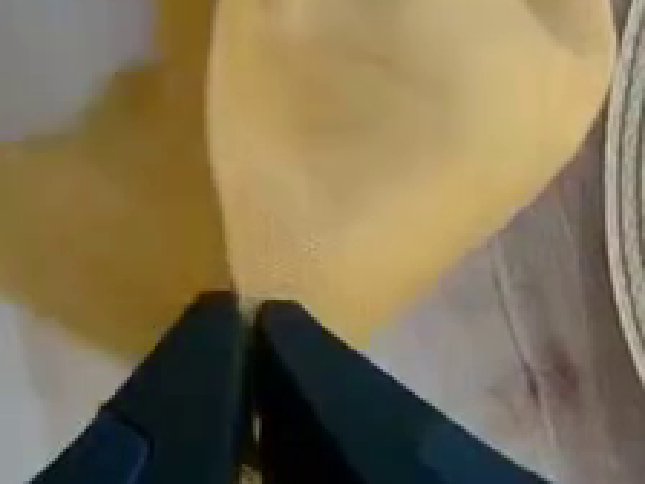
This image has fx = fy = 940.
Query: What distance is the surface at (479, 399) from the camera at?
Result: around 12.5 inches
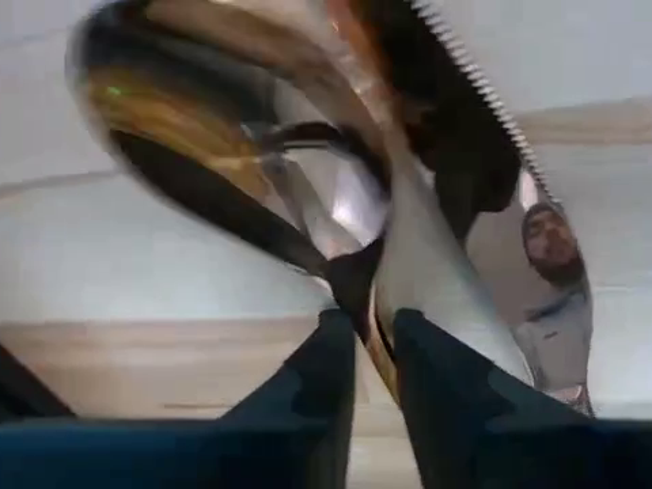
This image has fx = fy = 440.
Query: What distance is the surface at (473, 121) from the camera at?
Result: around 2.7 inches
